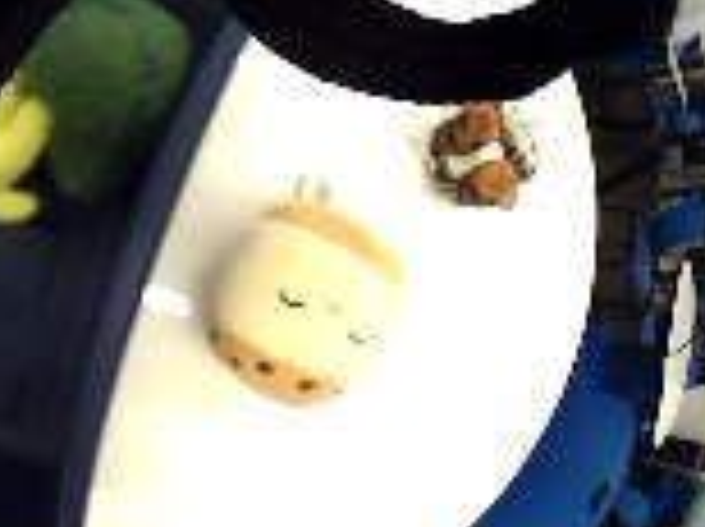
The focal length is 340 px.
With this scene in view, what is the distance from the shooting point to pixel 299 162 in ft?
0.879

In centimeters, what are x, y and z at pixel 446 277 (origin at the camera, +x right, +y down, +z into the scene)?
(9.6, 1.3, 35.5)

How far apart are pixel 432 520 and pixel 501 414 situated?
163 millimetres

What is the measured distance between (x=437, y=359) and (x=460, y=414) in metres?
0.087

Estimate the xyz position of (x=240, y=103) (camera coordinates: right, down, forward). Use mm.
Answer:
(-81, -125, 245)

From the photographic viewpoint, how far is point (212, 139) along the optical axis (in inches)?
9.18

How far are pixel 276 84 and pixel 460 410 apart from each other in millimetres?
375

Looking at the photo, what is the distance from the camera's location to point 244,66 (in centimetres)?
24.9

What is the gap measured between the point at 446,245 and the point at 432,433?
0.197 meters

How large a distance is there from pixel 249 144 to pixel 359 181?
99mm

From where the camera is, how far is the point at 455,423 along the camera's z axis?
36.6 cm

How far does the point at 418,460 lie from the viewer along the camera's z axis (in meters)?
0.332

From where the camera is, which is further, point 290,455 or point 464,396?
point 464,396

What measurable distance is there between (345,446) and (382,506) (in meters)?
0.098

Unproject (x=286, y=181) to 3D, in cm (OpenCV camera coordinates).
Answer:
(-4.9, -6.4, 26.0)

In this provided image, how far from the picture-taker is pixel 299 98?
0.894ft

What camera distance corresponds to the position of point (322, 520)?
260 millimetres

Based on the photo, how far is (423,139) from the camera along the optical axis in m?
0.346

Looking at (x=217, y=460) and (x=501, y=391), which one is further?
(x=501, y=391)

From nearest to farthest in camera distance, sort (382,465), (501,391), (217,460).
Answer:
1. (217,460)
2. (382,465)
3. (501,391)

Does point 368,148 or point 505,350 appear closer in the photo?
point 368,148

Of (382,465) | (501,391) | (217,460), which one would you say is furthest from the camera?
(501,391)

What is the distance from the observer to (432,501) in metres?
0.352
